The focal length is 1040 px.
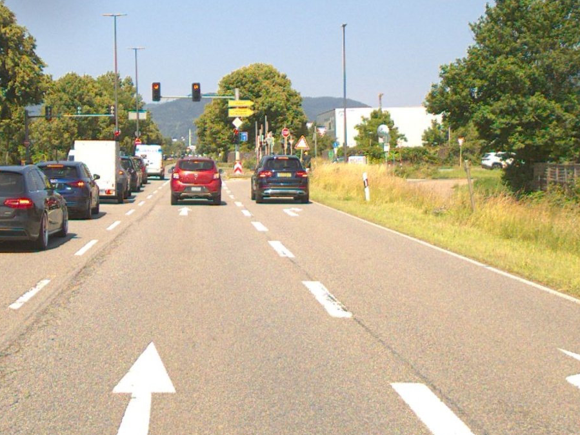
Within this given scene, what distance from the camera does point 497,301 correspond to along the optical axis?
1167 cm

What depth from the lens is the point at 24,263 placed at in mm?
15339

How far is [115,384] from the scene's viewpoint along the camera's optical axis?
23.7ft

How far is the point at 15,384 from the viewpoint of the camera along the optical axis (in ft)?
24.2

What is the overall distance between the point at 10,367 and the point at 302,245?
11474 mm

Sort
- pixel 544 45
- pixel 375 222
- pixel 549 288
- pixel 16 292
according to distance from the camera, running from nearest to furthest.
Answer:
1. pixel 16 292
2. pixel 549 288
3. pixel 375 222
4. pixel 544 45

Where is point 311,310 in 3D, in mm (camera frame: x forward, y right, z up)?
(10915, 215, -915)

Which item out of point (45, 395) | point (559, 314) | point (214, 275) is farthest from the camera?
point (214, 275)

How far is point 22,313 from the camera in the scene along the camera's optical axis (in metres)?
10.3

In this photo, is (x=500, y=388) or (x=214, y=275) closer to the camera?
(x=500, y=388)

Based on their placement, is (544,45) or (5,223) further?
(544,45)

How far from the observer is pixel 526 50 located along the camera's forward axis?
4425cm

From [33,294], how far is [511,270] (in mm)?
6774

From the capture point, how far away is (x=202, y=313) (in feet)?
34.4

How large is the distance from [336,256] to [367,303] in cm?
544

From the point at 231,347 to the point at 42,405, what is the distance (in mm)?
2261

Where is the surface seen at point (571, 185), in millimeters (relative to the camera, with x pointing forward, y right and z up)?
(40721, 10782, 1178)

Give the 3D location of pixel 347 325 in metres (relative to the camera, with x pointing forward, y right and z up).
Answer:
(9.89, 0.53, -0.96)

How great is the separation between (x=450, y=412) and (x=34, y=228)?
11.5m

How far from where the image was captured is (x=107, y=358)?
813 centimetres

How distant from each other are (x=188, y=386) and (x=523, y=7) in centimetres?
3972

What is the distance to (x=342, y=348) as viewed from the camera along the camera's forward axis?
8.70 metres

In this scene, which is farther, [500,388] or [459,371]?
[459,371]
